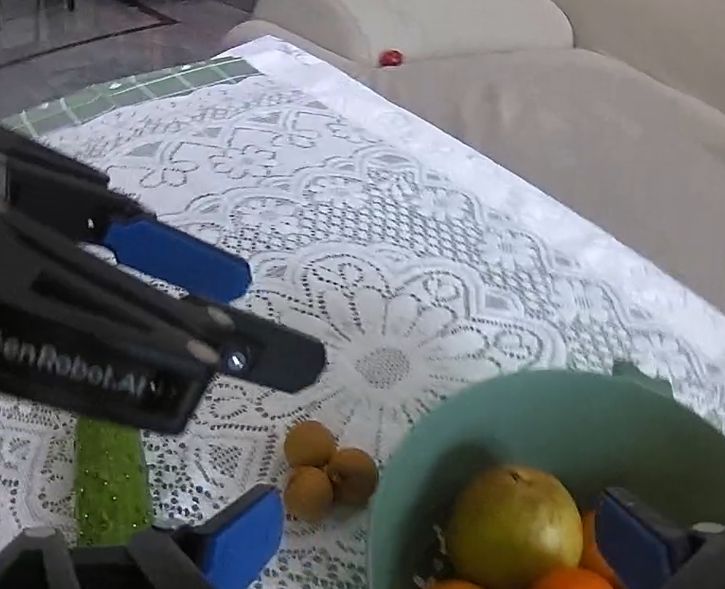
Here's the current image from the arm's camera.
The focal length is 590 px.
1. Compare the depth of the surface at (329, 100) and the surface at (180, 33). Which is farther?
the surface at (180, 33)
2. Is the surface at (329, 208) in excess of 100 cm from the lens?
no
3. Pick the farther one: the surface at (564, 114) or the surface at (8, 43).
the surface at (8, 43)
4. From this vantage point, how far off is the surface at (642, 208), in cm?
57.5 cm
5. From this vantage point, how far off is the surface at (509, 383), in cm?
25.6 cm
